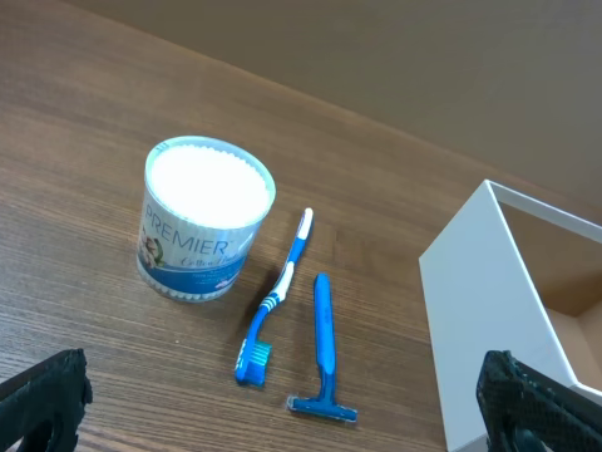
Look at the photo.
Operator: how far left-right is the toothbrush @ (255, 350) relative to the hand
Robot: 0.8 inches left
Operator: How much left-right adjustment before the fingers are lined up with the container @ (191, 251)?
Robot: 2.2 inches left
Operator: What's the depth of the toothbrush @ (255, 350) in this frame?
Robot: 10.0 inches
